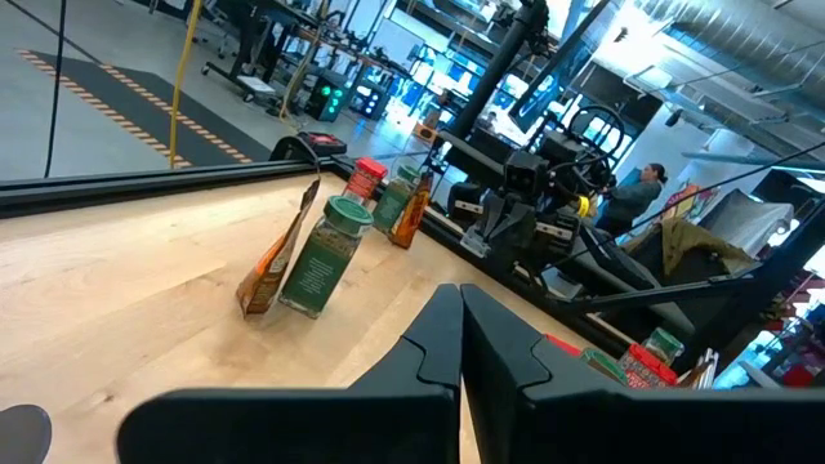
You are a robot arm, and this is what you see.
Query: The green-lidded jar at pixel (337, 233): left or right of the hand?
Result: Pretty sure it's left.
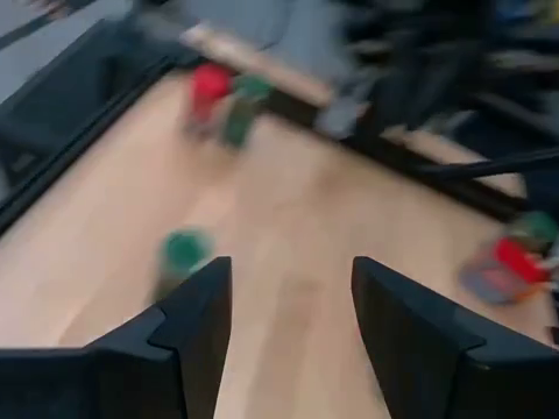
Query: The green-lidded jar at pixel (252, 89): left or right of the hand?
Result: Pretty sure it's left.
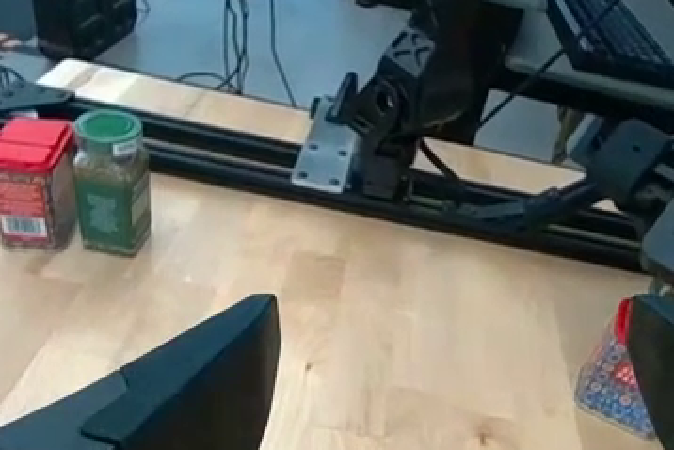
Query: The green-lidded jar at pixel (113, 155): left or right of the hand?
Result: Pretty sure it's left.
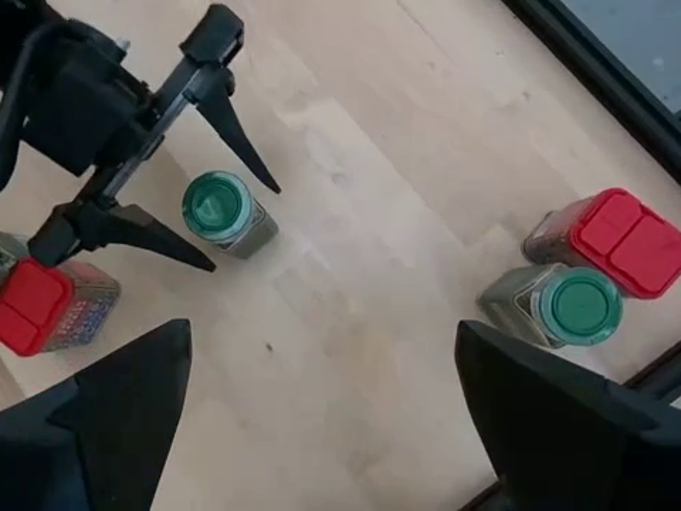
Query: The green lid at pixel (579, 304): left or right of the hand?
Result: Pretty sure it's right.
